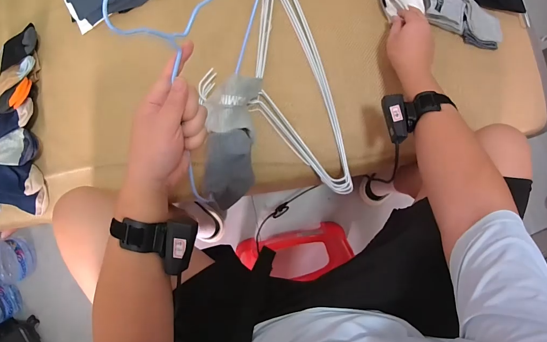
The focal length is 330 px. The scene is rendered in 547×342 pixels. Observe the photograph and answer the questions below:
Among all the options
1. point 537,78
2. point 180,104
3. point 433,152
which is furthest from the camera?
point 537,78

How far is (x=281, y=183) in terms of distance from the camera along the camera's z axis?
0.598m

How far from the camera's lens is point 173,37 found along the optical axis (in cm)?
30.8

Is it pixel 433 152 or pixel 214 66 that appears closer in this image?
pixel 433 152

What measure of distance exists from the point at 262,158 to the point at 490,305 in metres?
0.426

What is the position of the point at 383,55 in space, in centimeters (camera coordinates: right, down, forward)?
(19.9, -21.0, 55.0)

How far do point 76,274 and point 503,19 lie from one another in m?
0.922

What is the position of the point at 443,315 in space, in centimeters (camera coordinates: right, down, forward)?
(24.4, 21.5, 40.0)

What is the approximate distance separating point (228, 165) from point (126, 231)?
166 mm

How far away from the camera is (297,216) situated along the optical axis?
969 mm

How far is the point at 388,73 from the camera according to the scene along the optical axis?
551mm

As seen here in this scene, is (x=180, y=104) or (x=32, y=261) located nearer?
(x=180, y=104)

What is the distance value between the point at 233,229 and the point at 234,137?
22.81 inches

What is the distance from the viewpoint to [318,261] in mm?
985

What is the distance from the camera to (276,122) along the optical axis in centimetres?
55.6

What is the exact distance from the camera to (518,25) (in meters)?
0.526

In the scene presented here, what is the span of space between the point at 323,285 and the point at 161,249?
25.4 cm

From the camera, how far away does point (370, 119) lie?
558 millimetres

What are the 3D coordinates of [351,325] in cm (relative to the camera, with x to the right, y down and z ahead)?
(9.8, 20.0, 38.2)

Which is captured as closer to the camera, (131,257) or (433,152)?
(131,257)

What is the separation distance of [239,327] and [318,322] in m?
0.108

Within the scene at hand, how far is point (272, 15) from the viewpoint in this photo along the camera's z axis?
21.60 inches

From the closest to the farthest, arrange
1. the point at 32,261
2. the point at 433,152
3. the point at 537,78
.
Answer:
1. the point at 433,152
2. the point at 537,78
3. the point at 32,261
